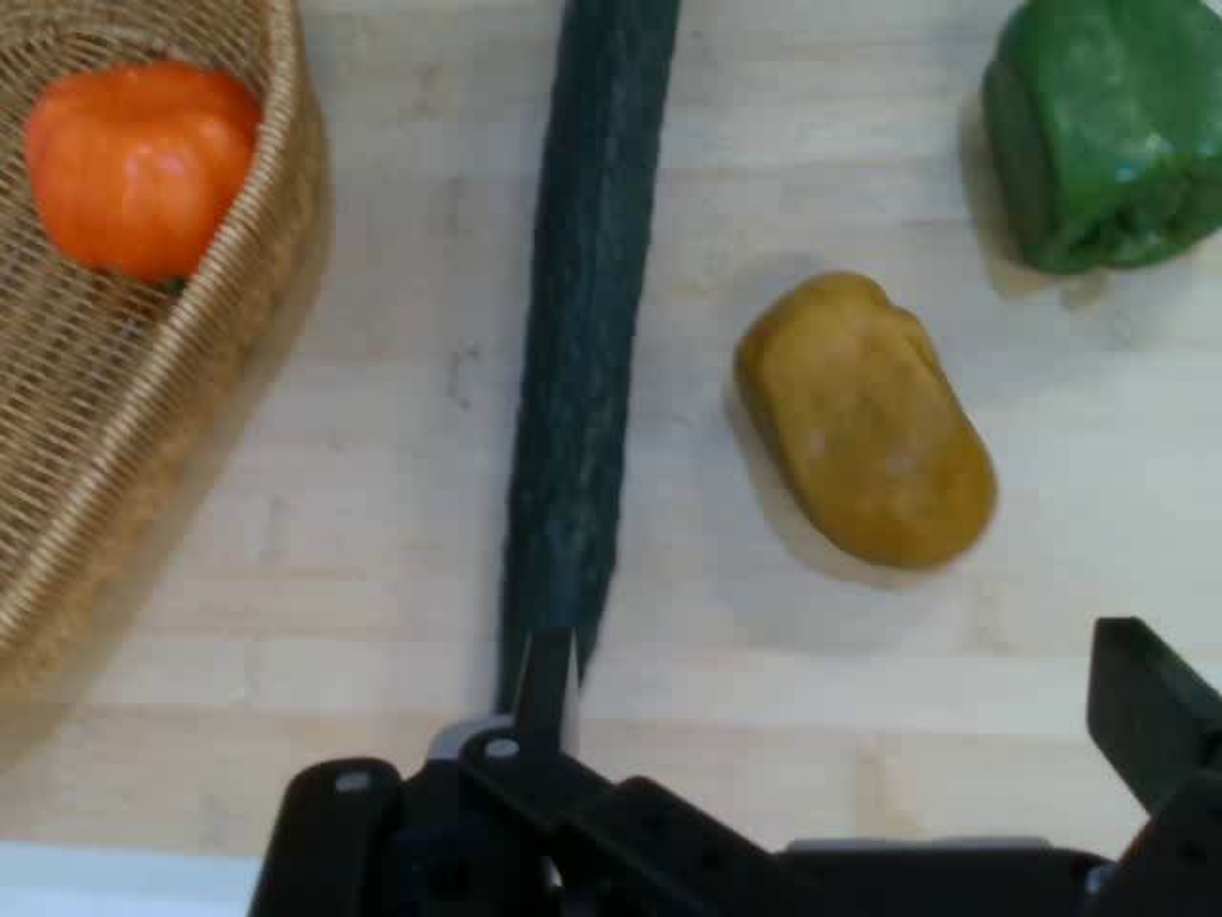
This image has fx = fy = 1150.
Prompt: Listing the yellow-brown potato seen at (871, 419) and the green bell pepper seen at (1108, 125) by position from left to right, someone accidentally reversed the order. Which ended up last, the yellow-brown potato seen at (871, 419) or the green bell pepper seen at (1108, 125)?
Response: the yellow-brown potato

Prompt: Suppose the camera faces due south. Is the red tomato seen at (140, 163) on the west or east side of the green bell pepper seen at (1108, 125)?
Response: east

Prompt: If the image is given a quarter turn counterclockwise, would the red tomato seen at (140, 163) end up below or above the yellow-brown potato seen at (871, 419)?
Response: below

